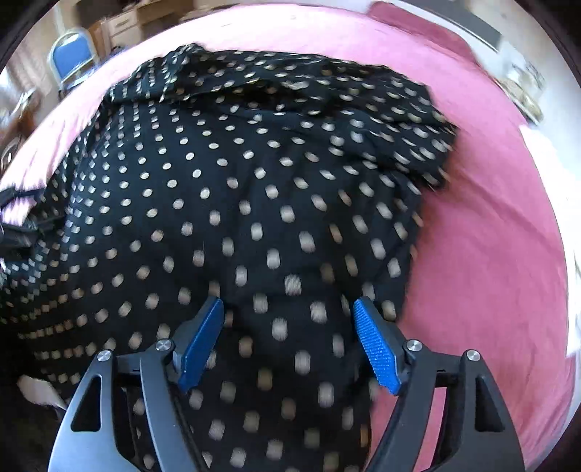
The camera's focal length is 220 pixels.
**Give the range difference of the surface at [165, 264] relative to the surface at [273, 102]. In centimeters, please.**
-4.9 cm

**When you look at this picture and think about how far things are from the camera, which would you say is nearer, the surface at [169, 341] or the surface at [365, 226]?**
the surface at [169, 341]

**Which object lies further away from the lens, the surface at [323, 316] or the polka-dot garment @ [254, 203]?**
the polka-dot garment @ [254, 203]

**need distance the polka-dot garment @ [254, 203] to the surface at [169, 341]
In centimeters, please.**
8.9 cm

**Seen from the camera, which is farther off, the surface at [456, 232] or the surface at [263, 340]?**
the surface at [456, 232]

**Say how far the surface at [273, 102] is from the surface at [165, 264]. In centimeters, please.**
14.9 cm

